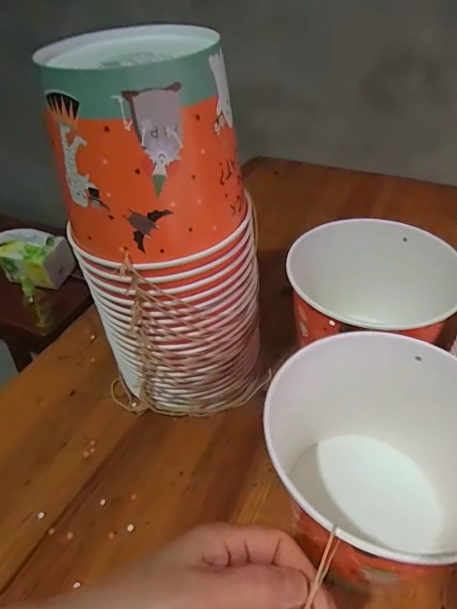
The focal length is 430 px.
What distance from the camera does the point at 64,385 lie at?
0.502 metres

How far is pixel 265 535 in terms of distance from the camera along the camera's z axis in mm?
247

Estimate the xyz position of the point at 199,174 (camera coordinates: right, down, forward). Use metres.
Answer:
(-0.021, -0.093, 0.309)

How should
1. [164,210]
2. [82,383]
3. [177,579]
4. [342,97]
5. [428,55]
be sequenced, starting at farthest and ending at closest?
[342,97]
[428,55]
[82,383]
[164,210]
[177,579]

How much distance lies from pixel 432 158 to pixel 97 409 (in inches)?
27.48

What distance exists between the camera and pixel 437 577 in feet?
1.088

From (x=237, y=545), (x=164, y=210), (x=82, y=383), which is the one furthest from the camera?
(x=82, y=383)

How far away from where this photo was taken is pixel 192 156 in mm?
299

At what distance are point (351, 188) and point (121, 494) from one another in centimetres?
62.6

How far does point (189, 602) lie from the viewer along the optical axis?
20.9 centimetres

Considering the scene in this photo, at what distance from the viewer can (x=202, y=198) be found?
319 millimetres

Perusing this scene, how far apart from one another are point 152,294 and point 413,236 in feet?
0.953

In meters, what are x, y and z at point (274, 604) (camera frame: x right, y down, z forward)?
(0.023, 0.147, 0.211)

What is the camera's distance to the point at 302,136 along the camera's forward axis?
908 mm

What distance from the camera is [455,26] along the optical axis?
650 millimetres

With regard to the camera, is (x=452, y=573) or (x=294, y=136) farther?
(x=294, y=136)

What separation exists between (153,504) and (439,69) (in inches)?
29.97

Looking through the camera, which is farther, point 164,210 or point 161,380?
point 161,380

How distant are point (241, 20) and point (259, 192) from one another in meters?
0.365

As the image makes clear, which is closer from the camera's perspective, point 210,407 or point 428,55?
point 210,407

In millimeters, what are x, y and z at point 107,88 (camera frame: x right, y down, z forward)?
(-75, -134, 267)

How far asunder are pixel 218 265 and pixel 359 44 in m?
0.624

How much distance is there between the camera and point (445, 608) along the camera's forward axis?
0.319 meters
